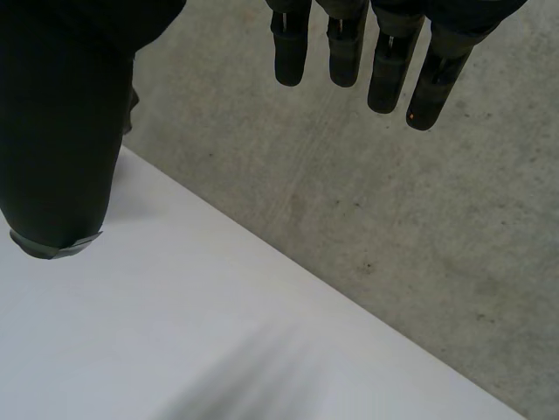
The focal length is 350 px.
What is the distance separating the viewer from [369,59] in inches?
24.78

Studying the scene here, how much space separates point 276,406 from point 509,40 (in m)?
0.62

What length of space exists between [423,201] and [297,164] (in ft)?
0.82

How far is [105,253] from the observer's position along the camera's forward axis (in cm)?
44.2

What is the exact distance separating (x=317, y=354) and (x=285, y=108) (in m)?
0.47

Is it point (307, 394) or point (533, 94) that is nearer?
point (307, 394)

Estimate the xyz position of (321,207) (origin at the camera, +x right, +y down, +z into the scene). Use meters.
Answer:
(0.091, 0.001, 0.688)

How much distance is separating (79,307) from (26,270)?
0.07 m

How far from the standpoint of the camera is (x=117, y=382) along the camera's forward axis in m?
0.29

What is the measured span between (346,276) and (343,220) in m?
0.11

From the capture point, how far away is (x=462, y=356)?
0.60 m

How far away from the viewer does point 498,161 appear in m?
0.56

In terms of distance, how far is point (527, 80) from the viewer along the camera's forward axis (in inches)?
21.07

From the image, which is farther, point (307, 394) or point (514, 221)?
point (514, 221)

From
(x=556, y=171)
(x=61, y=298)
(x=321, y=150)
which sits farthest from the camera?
(x=321, y=150)

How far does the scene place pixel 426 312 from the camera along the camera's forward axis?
2.034 feet

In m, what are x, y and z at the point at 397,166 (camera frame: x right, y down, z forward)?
(0.220, -0.073, 0.624)

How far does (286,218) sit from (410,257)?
0.25 metres

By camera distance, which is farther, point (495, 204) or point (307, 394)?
point (495, 204)

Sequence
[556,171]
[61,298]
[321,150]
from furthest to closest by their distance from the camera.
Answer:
[321,150]
[556,171]
[61,298]

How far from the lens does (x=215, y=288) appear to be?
0.48 metres

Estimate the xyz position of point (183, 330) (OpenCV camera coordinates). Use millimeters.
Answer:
(-102, 136, 379)

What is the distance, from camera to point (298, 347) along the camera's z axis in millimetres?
447
